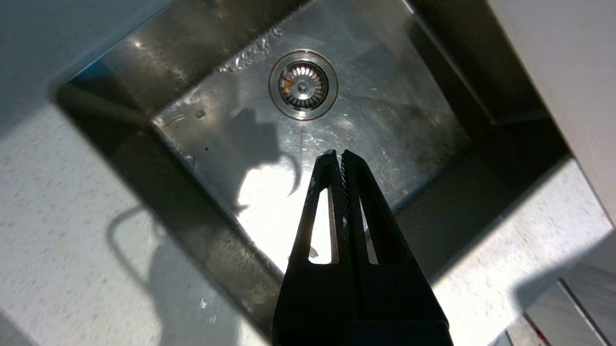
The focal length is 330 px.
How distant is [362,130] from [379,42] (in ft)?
0.515

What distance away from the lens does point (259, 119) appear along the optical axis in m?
0.547

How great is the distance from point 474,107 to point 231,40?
421 millimetres

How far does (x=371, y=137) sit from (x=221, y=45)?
28.0cm

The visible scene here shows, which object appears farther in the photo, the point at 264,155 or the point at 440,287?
the point at 264,155

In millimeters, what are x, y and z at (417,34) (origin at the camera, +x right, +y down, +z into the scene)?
(192, -242, 569)

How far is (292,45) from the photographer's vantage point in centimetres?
55.2

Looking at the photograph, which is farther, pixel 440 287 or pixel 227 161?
pixel 227 161

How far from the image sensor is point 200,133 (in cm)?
53.2

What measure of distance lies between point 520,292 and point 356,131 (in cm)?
32.8

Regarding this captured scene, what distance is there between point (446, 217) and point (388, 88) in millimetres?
247

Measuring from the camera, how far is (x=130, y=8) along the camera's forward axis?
0.992ft

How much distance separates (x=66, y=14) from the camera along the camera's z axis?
0.978 ft

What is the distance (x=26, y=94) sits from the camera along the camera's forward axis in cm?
29.9

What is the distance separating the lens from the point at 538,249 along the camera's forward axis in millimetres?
368

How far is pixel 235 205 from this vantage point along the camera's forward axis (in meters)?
0.535

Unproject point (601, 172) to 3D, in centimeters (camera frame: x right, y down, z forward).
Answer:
(36.3, -0.1, 39.5)

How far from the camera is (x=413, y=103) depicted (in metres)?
0.564

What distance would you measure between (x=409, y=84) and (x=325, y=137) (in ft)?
0.574

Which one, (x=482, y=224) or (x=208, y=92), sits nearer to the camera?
(x=482, y=224)

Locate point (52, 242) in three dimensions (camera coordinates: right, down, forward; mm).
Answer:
(-230, 62, 292)
